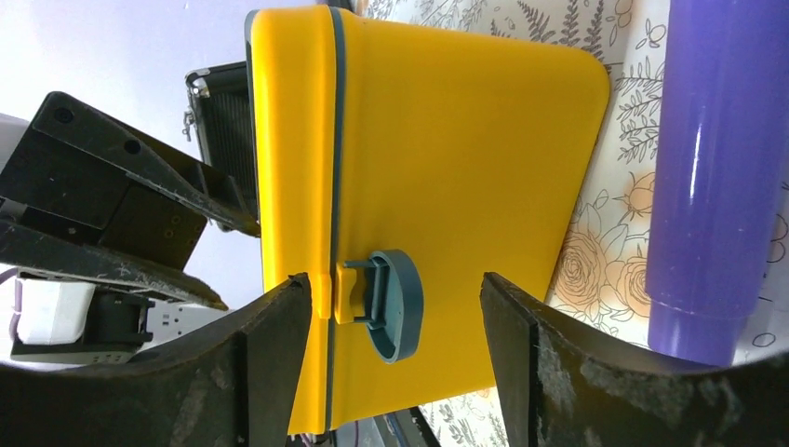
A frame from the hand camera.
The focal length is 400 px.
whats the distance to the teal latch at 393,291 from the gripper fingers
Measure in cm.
1.2
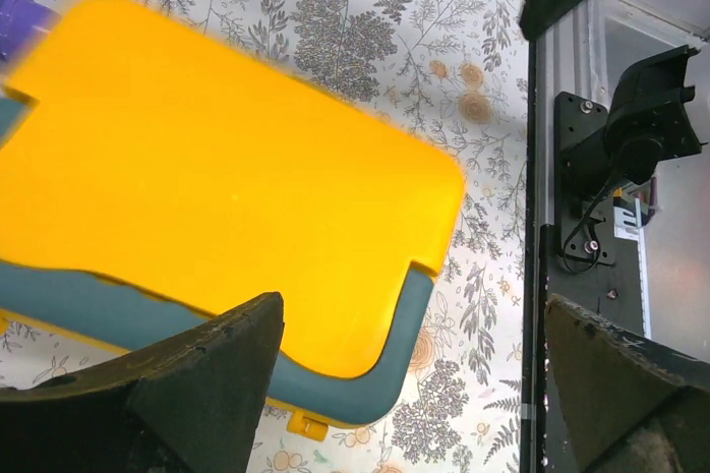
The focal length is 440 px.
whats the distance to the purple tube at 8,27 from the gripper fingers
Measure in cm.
34.8
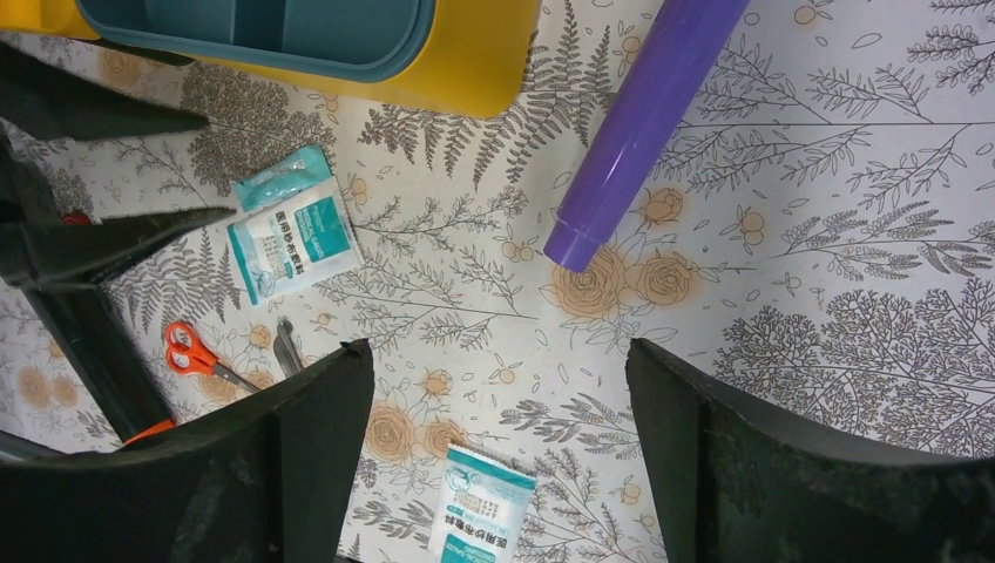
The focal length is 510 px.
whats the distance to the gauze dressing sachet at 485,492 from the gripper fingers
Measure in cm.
20.9
